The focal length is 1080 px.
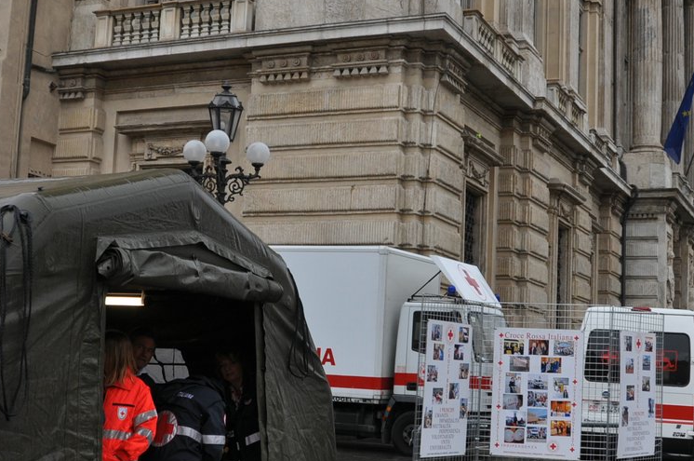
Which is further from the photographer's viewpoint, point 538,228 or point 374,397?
point 538,228

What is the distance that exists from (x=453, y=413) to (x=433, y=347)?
2.23 ft

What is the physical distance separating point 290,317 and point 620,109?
103 ft

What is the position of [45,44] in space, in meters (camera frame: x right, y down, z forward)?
(-6.66, -4.10, 23.86)

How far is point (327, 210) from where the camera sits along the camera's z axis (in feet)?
68.1

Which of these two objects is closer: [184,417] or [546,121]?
[184,417]

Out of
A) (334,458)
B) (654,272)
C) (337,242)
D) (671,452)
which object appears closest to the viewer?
(334,458)

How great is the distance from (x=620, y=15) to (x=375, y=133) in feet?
67.1

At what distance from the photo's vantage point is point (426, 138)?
67.8 ft

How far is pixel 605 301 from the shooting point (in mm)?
34380

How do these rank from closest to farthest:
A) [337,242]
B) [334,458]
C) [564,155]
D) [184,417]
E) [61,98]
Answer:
1. [184,417]
2. [334,458]
3. [337,242]
4. [61,98]
5. [564,155]

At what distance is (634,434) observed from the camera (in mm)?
9895

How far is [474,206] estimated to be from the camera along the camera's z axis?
24.7 m

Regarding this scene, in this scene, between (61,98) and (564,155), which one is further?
(564,155)

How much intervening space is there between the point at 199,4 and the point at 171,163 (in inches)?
136

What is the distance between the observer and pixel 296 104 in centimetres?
2143

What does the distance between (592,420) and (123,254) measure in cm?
566

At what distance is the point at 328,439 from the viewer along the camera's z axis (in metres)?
8.99

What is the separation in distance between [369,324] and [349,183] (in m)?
3.23

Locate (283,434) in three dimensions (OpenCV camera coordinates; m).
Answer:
(-0.49, 1.56, 8.25)

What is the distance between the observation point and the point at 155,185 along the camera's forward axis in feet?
24.2

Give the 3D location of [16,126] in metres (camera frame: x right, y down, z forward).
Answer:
(-7.04, -2.22, 23.01)

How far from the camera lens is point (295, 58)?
21.4 metres
